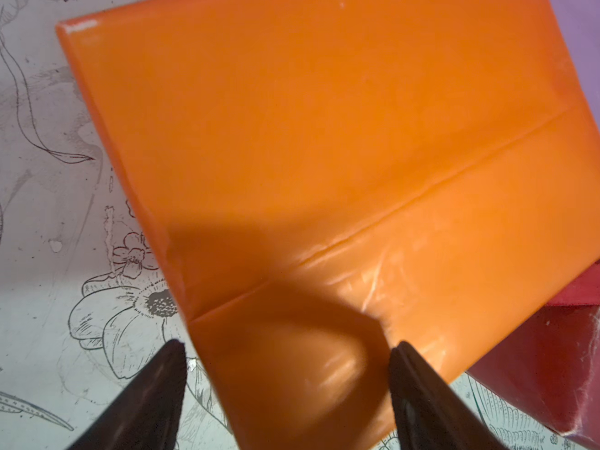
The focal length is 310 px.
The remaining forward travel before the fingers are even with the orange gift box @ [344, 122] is 3 centimetres.
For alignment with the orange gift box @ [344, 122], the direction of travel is right.
